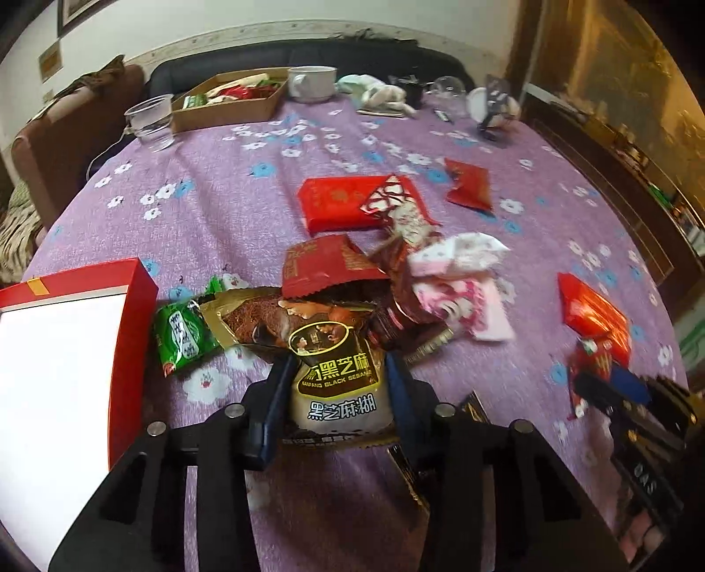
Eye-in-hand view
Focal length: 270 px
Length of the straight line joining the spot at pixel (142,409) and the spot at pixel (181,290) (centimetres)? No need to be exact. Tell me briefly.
About 9cm.
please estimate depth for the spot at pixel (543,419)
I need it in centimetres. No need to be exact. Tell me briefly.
Its depth is about 12cm.
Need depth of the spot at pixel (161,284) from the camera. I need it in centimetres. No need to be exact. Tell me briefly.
Its depth is about 16cm.
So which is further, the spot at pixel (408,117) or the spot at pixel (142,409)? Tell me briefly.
I'd go with the spot at pixel (408,117).
